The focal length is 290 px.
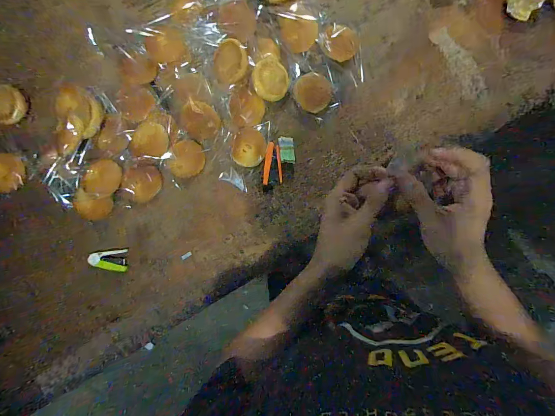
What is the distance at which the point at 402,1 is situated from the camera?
74.3 centimetres

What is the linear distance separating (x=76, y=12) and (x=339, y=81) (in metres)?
0.670

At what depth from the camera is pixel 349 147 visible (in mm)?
701

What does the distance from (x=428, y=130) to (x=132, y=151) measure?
28.03 inches

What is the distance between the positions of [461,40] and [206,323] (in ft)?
3.026

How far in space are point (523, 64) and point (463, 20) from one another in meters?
0.180

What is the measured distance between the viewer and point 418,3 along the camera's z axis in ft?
2.427

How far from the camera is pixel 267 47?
0.710 metres

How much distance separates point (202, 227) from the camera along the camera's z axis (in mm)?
704

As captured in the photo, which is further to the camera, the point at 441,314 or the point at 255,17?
the point at 255,17

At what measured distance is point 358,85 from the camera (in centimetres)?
70.7

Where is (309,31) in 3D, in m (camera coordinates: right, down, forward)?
(0.077, -0.429, 0.701)

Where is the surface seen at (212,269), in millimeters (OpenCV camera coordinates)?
(-153, 145, 684)

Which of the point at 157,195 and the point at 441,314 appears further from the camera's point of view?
the point at 157,195

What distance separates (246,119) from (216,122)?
7.1cm

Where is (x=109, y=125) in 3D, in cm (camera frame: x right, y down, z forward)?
(-40.3, -19.8, 69.6)

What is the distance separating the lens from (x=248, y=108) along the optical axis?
68.8 cm

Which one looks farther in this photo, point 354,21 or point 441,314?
point 354,21

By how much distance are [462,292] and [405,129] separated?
0.492 meters

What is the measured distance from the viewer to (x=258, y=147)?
2.275 ft

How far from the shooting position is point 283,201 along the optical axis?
2.280 feet
